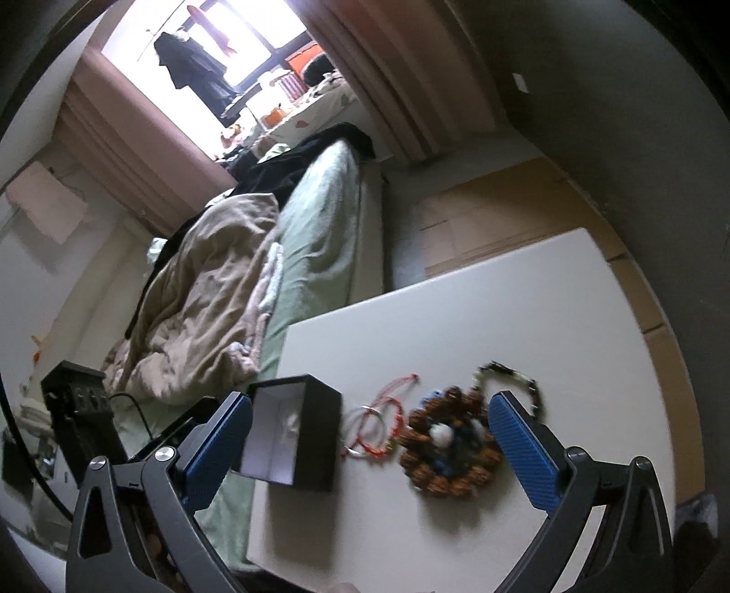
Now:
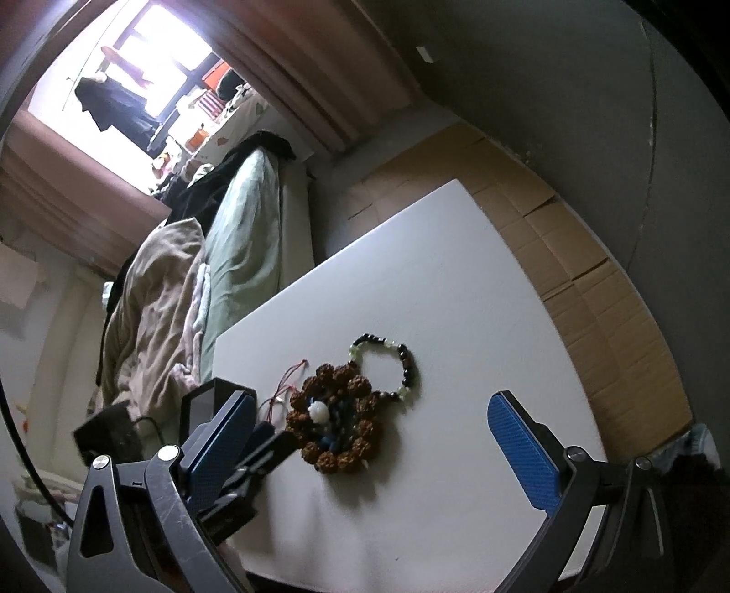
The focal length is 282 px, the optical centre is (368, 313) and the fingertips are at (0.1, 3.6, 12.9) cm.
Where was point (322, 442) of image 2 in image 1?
[435, 465]
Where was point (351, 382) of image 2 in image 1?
[482, 409]
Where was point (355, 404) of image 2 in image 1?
[478, 431]
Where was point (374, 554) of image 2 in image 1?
[464, 582]
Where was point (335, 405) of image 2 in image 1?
[458, 430]
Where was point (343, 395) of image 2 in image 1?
[468, 421]
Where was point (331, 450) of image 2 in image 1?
[445, 475]
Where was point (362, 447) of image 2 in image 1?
[483, 476]
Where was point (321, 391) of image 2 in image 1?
[443, 413]
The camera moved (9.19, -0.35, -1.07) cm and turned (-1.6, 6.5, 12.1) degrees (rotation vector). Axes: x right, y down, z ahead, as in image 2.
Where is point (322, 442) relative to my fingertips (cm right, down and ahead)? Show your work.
Match in image 1: (435, 465)
Lens distortion: too large to triangulate
Depth ≈ 21.2 cm
Right of the camera ≈ -3.8 cm
Down from the camera ≈ 10.5 cm
From the fingertips = (right, down, depth) − fingertips = (-3.8, 10.5, 21.2) − (0.1, 3.6, 12.9) = (-3.9, 6.9, 8.3) cm
Would the fingertips close on that exact spot? no
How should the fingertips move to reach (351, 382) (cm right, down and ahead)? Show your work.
Match in image 1: (482, 409)
Lens distortion: too large to triangulate
Depth ≈ 21.6 cm
Right of the camera = (x − centre x) × depth / focal length = (351 − 368) × 21.6 / 282 = -1.3 cm
Down from the camera = (y − centre y) × depth / focal length = (382 − 313) × 21.6 / 282 = 5.3 cm
From the fingertips = (right, down, depth) − fingertips = (-1.3, 5.3, 21.6) − (0.1, 3.6, 12.9) = (-1.4, 1.7, 8.7) cm
Would the fingertips close on that exact spot? no
